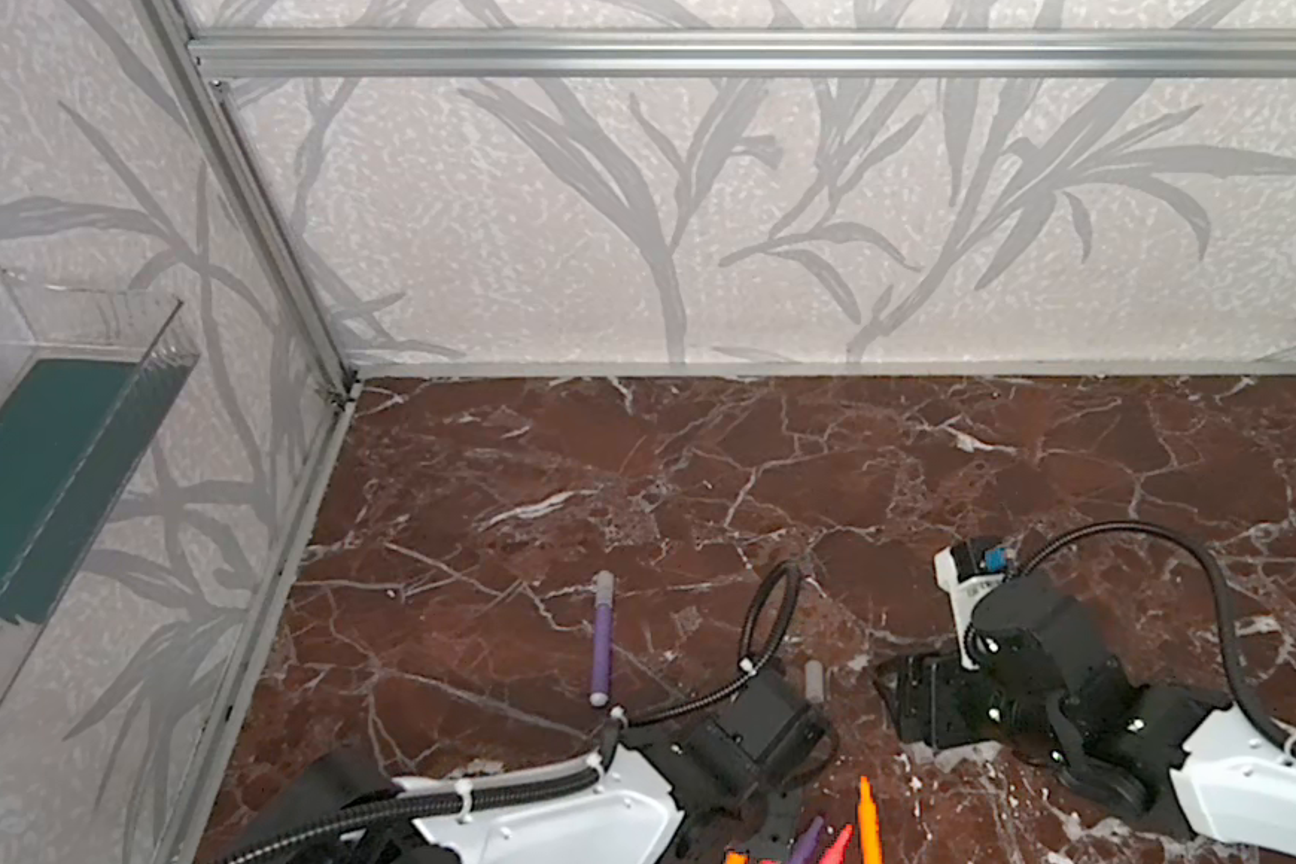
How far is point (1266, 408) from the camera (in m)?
1.210
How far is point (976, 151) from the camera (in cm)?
107.5
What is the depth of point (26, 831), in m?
0.799
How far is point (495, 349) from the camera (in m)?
1.258
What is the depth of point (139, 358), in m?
0.735
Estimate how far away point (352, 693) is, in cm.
98.8
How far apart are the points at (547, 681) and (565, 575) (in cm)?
11.4
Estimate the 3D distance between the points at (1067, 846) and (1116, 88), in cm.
68.2
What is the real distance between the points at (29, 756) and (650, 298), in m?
0.695
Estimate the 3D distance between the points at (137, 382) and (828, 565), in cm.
60.4
